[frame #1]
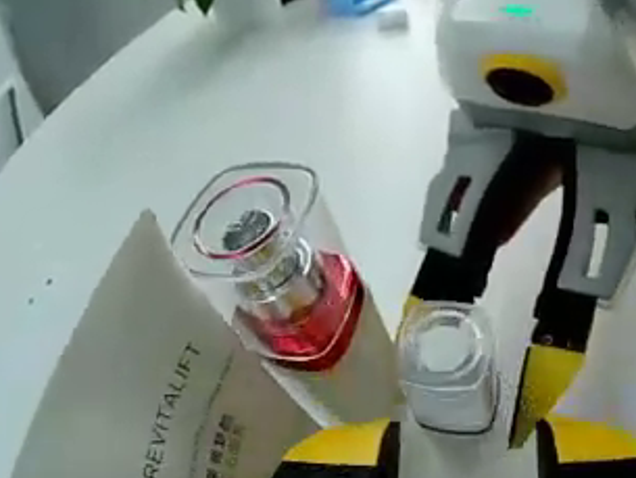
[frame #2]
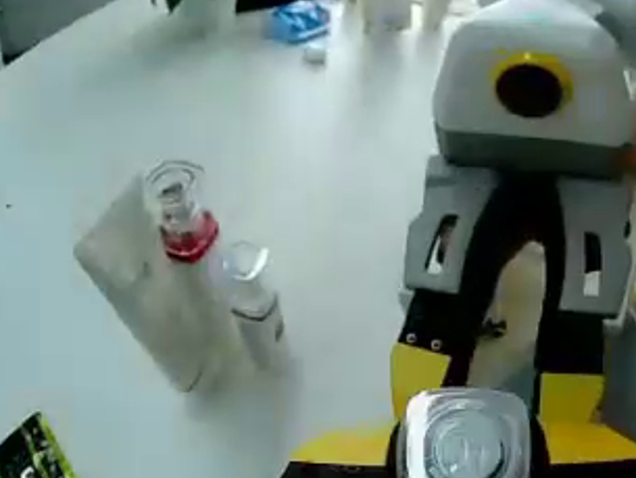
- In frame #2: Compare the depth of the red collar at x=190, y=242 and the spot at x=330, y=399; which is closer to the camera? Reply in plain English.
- In the depth comparison of the red collar at x=190, y=242 and the spot at x=330, y=399, the closer one is the red collar at x=190, y=242.
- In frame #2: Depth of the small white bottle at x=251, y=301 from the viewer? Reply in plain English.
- The small white bottle at x=251, y=301 appears at a camera distance of 27.4 centimetres.
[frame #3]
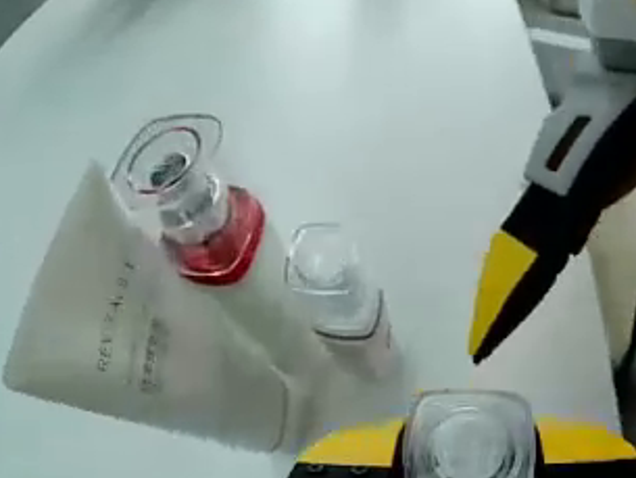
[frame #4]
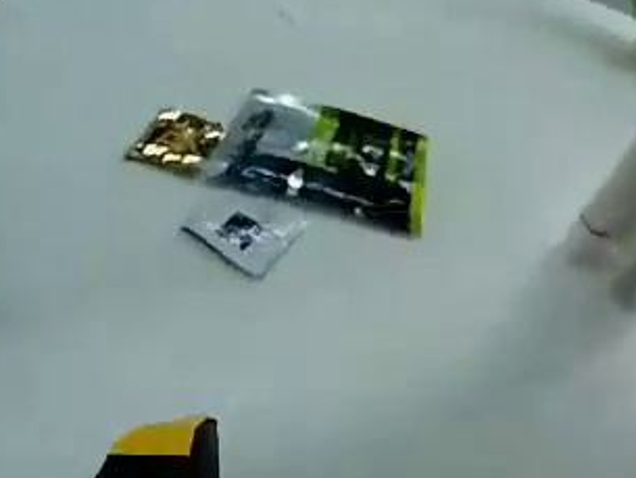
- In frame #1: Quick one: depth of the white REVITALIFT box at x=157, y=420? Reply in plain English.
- The white REVITALIFT box at x=157, y=420 is at a depth of 8.0 centimetres.
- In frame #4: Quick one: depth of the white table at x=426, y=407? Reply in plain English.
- The distance from the camera to the white table at x=426, y=407 is 21.6 centimetres.
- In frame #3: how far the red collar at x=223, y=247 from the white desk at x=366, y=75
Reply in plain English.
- The Euclidean distance from the red collar at x=223, y=247 to the white desk at x=366, y=75 measures 29.8 centimetres.
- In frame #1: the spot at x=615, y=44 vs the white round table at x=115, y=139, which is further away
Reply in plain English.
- For the spot at x=615, y=44 versus the white round table at x=115, y=139, the deeper object is the white round table at x=115, y=139.
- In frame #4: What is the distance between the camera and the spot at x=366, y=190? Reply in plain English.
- The spot at x=366, y=190 sits 31.4 centimetres from the camera.
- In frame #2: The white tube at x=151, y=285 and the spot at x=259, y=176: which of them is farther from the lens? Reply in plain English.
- Of the white tube at x=151, y=285 and the spot at x=259, y=176, the one farther from the camera is the spot at x=259, y=176.
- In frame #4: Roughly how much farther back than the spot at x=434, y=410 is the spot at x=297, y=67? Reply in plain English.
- The depth offset of the spot at x=297, y=67 relative to the spot at x=434, y=410 is 19.8 centimetres.
